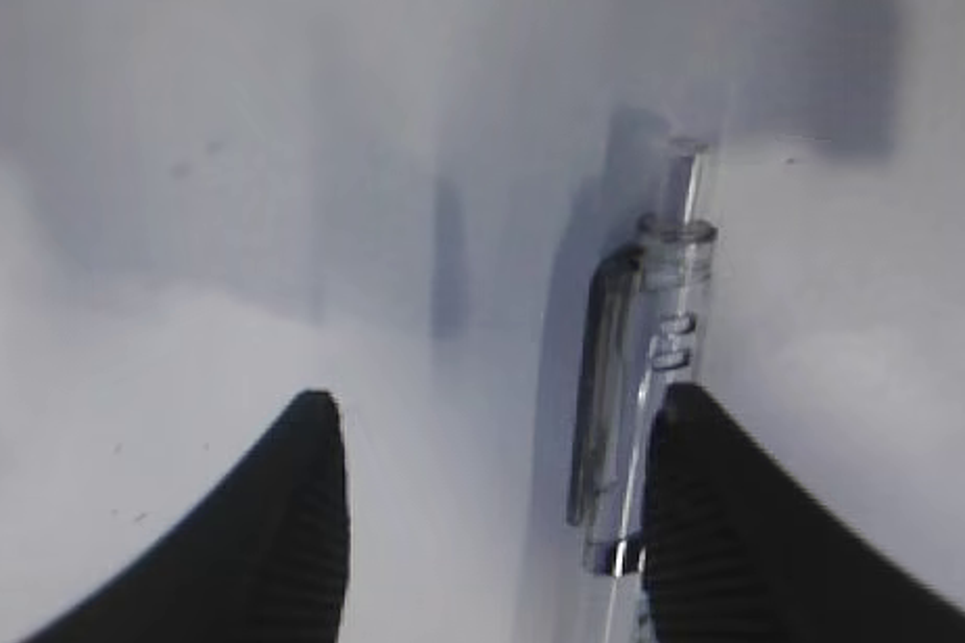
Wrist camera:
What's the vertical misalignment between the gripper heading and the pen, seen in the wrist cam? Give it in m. 0.007m up.
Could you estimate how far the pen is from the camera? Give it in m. Approx. 0.137m.
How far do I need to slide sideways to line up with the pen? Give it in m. 0.023m to the right.
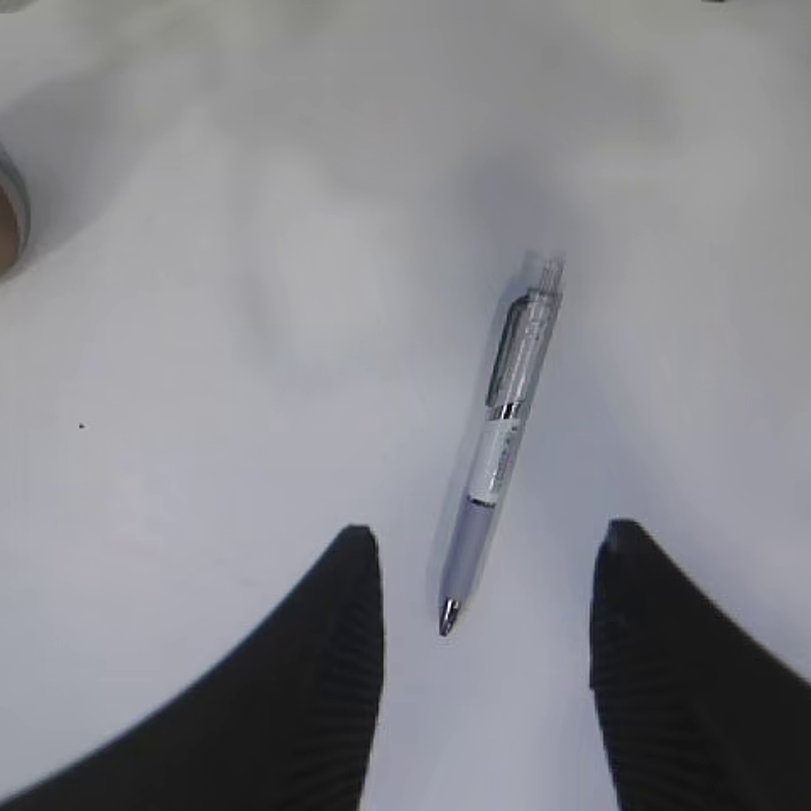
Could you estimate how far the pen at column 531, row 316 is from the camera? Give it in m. Approx. 0.310m.
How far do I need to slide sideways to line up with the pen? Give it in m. 0.023m to the right.
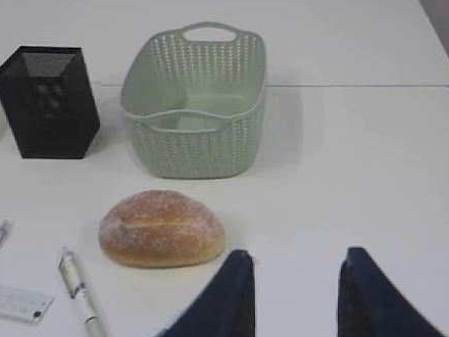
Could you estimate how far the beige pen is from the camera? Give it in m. Approx. 0.457m.
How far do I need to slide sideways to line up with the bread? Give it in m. 0.113m to the left.
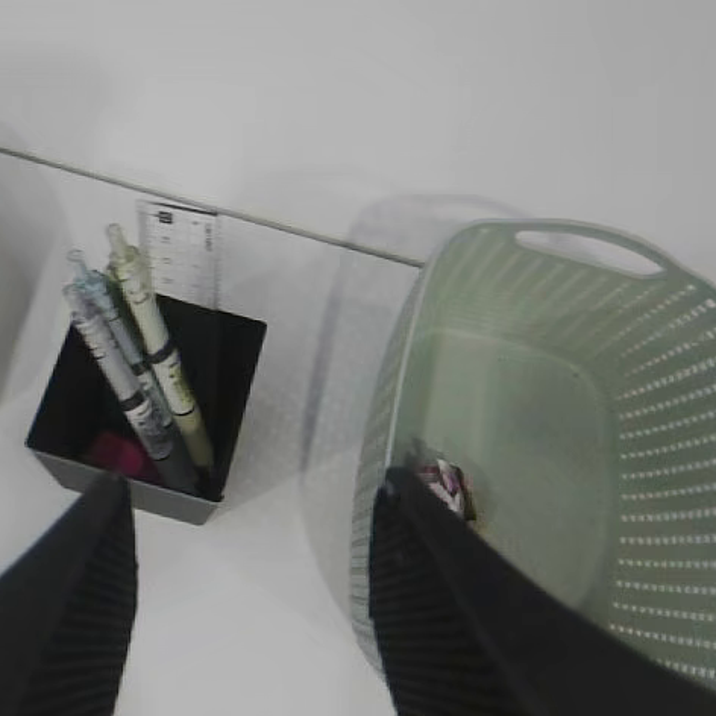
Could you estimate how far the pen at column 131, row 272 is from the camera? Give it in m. Approx. 0.262m.
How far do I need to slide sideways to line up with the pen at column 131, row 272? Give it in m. 0.039m to the left.
